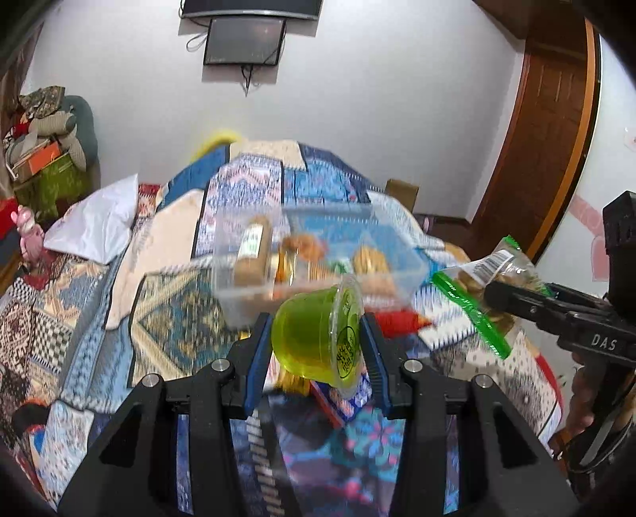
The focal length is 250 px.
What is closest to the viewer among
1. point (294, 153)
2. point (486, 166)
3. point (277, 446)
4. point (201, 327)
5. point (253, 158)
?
point (277, 446)

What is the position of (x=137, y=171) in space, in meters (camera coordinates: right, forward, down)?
(-1.131, 1.145, -0.532)

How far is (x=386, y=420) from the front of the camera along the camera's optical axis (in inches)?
7.64

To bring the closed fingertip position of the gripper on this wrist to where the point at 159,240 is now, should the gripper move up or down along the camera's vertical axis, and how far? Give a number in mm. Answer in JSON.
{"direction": "up", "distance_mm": 63}

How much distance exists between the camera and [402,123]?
4.518 ft

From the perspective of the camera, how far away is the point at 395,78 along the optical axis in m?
1.164

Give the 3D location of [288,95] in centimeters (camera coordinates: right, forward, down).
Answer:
(-16.8, 114.3, -89.9)

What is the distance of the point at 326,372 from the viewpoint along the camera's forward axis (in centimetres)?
9.4

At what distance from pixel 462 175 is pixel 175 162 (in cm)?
215.5

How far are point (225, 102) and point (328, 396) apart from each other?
1415 mm

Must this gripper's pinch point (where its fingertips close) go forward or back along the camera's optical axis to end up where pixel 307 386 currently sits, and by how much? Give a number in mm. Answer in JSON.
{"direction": "forward", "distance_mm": 59}

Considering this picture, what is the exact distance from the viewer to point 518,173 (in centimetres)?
140.7

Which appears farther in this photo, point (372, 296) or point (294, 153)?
point (294, 153)

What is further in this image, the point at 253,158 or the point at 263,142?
the point at 263,142

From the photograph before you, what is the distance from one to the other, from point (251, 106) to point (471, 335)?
1.400 metres

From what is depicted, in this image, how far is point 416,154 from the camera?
1551 millimetres

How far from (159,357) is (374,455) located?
0.792 feet

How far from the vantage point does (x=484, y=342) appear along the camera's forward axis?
27.6 centimetres

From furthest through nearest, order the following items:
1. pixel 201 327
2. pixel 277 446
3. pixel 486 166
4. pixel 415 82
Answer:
pixel 486 166 > pixel 415 82 > pixel 201 327 > pixel 277 446

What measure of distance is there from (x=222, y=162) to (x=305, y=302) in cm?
57.3

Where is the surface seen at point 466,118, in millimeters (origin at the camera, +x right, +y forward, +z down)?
(1121, 1398, -1056)

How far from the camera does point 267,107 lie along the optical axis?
1.165 meters

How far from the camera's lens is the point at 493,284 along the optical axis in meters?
0.132

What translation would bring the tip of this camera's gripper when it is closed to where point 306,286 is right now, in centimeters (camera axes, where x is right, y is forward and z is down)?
(-1.2, 11.6, -0.4)

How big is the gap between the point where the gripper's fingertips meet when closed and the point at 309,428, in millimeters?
132

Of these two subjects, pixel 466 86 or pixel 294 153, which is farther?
pixel 466 86

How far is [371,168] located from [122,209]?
4.780ft
